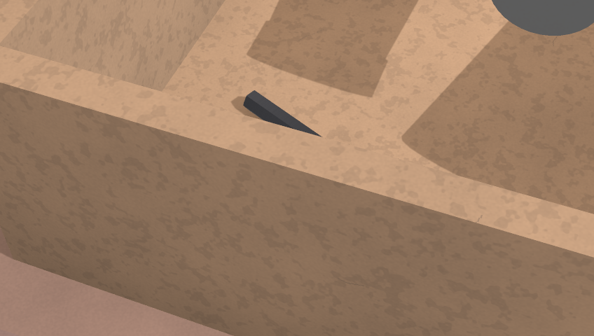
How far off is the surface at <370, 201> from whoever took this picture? 186 mm.
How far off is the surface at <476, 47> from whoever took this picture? 318 mm.
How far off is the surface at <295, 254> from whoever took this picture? 210 mm.
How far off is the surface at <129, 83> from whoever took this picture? 204 mm.
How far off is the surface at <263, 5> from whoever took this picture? 333 mm.
